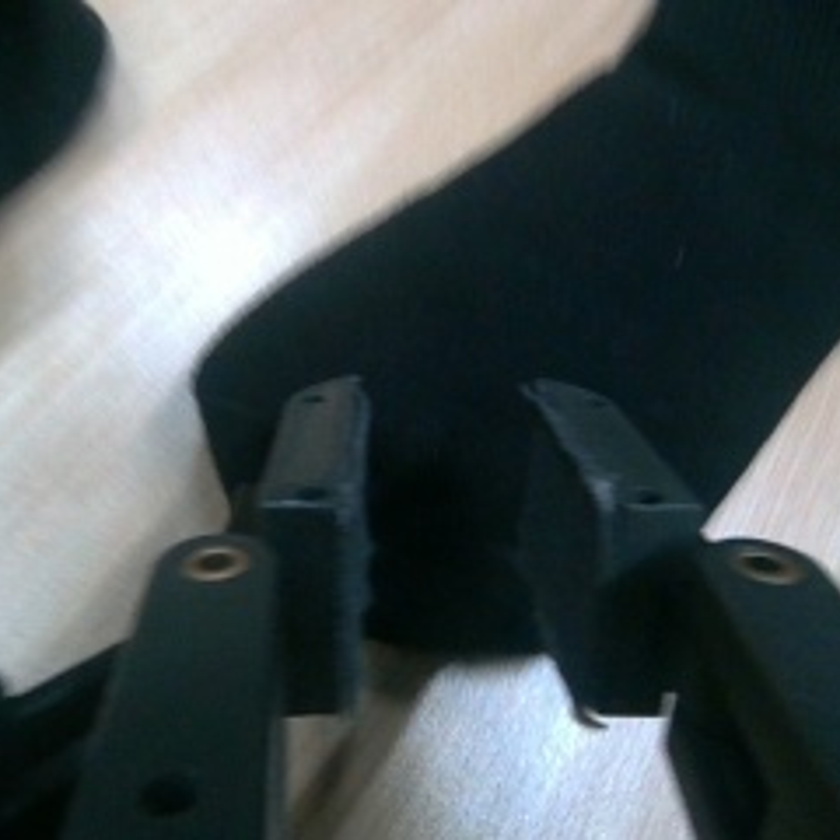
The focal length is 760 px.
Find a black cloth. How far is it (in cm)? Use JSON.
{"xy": [649, 260], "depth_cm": 15.3}
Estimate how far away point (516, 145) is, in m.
0.168
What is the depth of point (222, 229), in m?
0.143
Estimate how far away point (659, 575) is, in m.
0.072
